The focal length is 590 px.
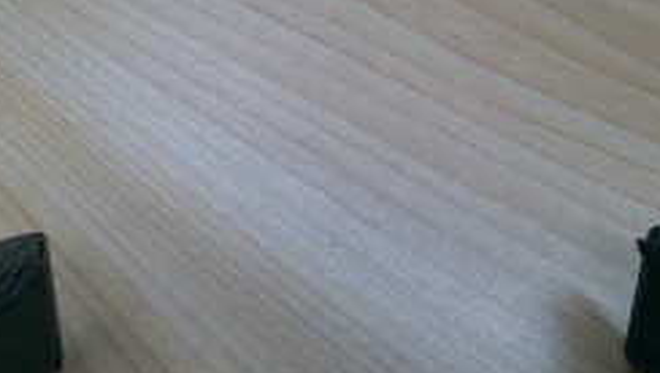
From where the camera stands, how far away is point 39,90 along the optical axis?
116mm

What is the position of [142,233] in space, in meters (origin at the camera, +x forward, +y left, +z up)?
(0.102, 0.033, -0.008)

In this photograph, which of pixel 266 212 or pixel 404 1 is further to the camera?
pixel 404 1

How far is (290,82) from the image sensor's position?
119 mm

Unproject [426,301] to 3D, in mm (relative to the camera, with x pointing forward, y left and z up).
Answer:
(99, -16, -19)

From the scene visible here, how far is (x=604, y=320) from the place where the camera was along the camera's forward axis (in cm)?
9.9

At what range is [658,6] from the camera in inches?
5.27

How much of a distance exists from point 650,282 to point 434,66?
2.38 inches

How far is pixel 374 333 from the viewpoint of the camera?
96 millimetres

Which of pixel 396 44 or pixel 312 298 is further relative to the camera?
pixel 396 44

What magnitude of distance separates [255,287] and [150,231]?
2.2 centimetres

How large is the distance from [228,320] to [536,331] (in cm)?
5.1

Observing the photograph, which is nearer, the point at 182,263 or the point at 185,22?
the point at 182,263

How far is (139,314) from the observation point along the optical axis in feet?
0.312

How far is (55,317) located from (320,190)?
0.050m

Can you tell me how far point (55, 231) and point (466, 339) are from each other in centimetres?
7.3

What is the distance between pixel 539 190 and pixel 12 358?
3.53 inches

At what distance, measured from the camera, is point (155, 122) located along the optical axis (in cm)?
11.3

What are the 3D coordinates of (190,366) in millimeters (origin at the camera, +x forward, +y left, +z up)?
(92, 22, -29)

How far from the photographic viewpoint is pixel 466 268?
0.335ft

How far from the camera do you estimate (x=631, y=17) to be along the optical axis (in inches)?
5.20
